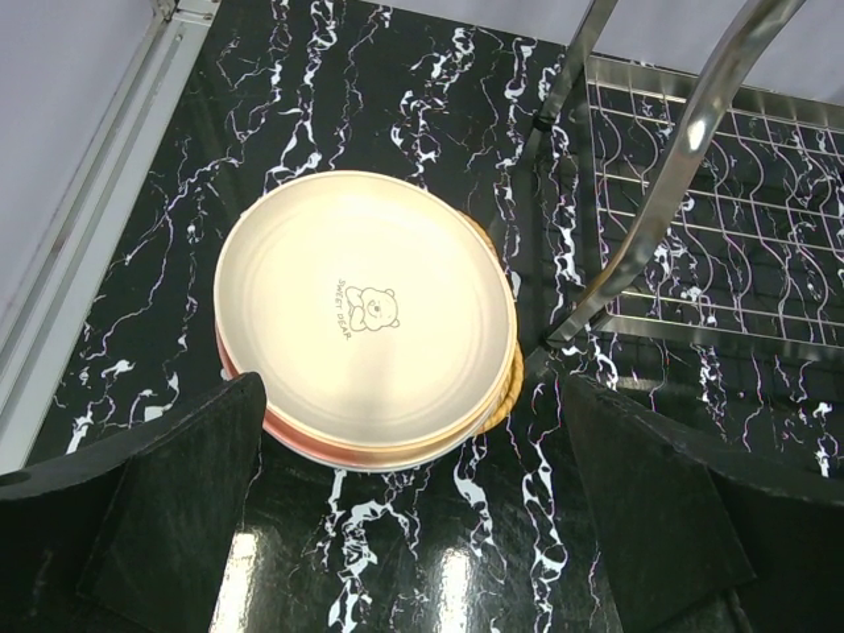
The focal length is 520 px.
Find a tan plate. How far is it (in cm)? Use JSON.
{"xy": [364, 300], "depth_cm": 35.9}
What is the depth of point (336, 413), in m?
0.318
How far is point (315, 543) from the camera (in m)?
0.363
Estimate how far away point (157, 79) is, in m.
0.519
